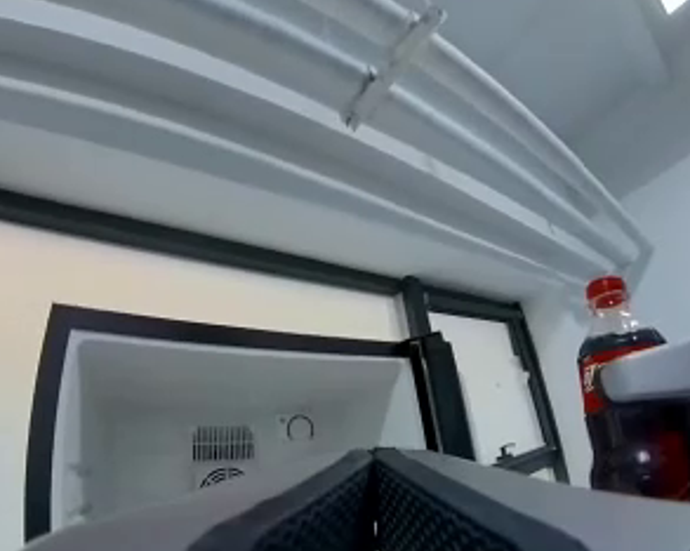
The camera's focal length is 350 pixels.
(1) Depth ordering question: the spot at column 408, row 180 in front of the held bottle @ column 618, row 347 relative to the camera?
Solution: No.
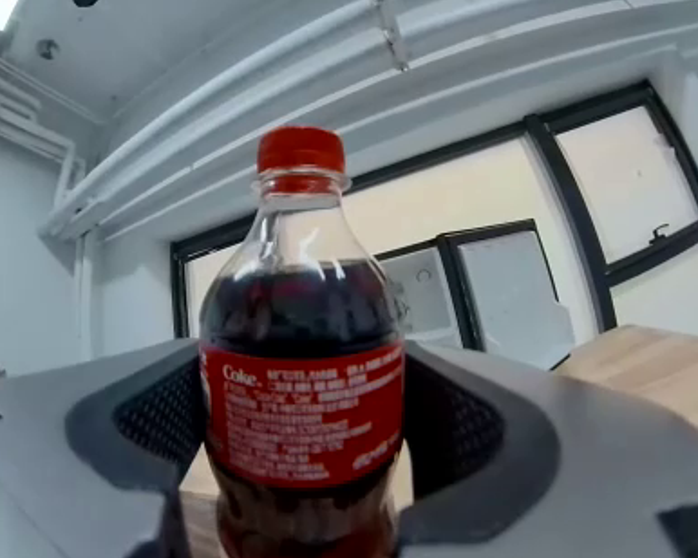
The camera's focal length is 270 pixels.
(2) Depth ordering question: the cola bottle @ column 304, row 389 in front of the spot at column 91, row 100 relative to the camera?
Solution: Yes.
